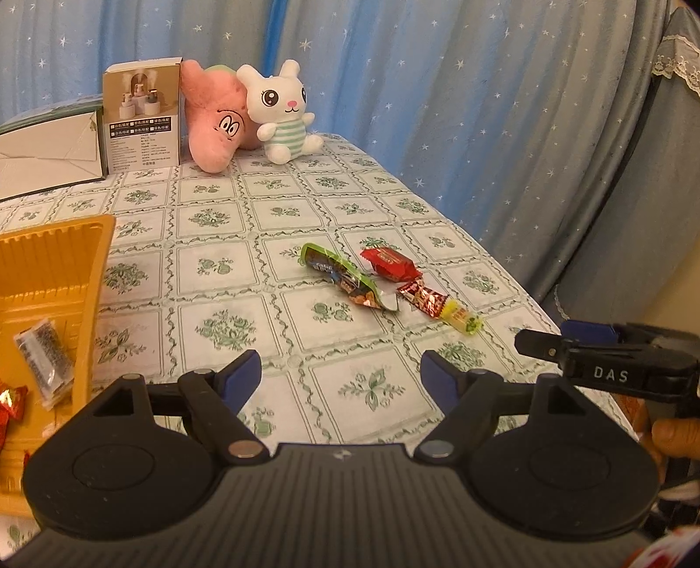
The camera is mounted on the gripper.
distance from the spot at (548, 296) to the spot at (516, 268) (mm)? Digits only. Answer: 223
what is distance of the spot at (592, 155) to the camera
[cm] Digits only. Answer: 81.0
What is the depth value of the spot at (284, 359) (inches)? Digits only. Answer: 10.2
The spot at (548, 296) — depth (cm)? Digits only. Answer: 116.5
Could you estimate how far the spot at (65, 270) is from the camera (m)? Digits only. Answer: 0.244
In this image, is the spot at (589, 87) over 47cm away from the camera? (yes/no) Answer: Yes.
